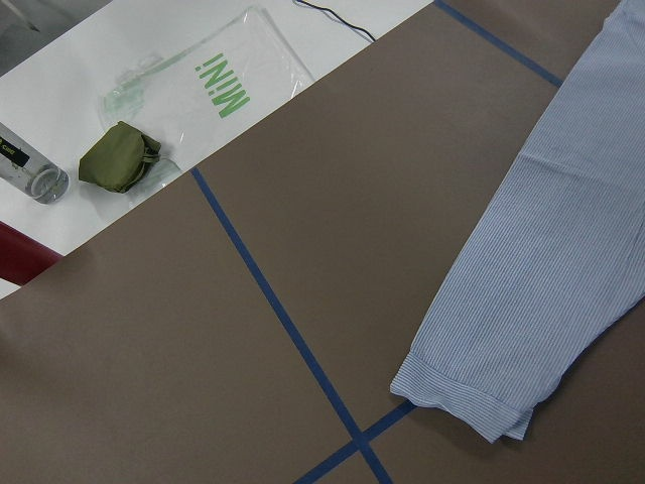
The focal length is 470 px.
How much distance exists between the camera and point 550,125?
1.659 feet

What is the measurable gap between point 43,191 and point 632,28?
2.895 ft

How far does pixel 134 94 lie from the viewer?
88.6 cm

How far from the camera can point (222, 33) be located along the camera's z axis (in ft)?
2.94

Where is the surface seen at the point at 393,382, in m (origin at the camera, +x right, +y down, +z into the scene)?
(0.064, 0.125, 0.425)

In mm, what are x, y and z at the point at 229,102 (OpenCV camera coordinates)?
(-161, -245, 807)

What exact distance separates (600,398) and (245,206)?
0.41m

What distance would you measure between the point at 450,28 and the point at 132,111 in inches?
22.77

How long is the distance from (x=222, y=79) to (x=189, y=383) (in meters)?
0.56

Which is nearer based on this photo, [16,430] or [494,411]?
[494,411]

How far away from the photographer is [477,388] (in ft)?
1.33

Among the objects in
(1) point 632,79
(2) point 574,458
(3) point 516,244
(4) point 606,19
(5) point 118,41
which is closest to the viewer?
(2) point 574,458

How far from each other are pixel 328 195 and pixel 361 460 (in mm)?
282

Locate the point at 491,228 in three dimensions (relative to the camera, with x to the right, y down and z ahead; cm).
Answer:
(17.0, -1.7, 47.3)

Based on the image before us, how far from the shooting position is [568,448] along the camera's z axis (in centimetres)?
37.7

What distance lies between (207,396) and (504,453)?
0.28m

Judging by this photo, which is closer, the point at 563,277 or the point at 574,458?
the point at 574,458

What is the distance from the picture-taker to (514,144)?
0.51 meters

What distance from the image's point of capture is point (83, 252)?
608mm

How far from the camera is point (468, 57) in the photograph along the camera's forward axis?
1.901 feet

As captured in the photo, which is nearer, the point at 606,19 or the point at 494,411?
the point at 494,411

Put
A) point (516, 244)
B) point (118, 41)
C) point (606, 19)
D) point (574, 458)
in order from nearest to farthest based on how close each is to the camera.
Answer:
point (574, 458), point (516, 244), point (606, 19), point (118, 41)

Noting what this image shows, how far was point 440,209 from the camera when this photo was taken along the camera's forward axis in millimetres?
499
